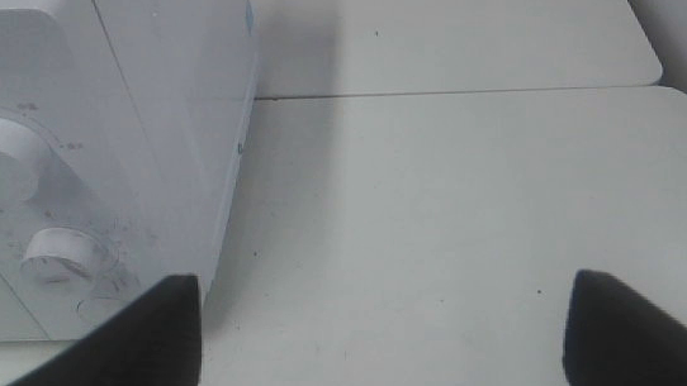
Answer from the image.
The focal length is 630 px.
[request] what's the forward distance to the round button at <13, 156> from the fingertips along the gripper's pointing direction
Give it in inches.
[reply] 5.9
[request] am i left of the round button at <13, 156>
(Y/N)
[reply] N
